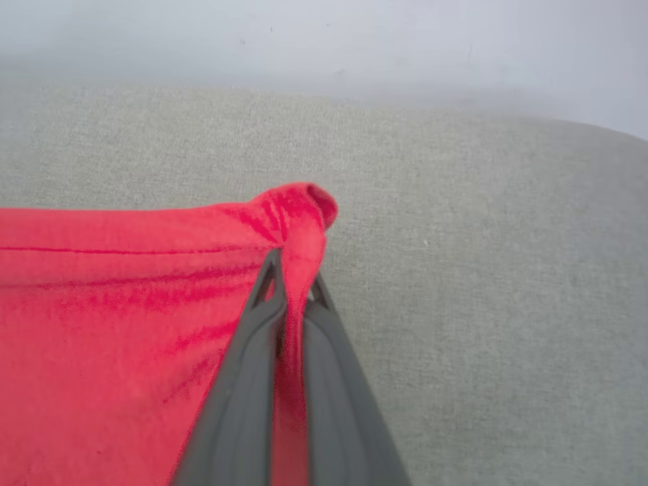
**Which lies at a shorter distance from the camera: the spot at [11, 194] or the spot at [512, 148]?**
the spot at [11, 194]

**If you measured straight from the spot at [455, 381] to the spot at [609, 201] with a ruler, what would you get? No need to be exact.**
20 cm

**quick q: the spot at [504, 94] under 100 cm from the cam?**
yes

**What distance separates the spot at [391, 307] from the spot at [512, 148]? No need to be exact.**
18 cm

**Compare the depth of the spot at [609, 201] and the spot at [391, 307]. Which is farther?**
the spot at [609, 201]

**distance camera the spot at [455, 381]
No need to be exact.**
20 cm

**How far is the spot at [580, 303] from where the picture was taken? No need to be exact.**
23 cm

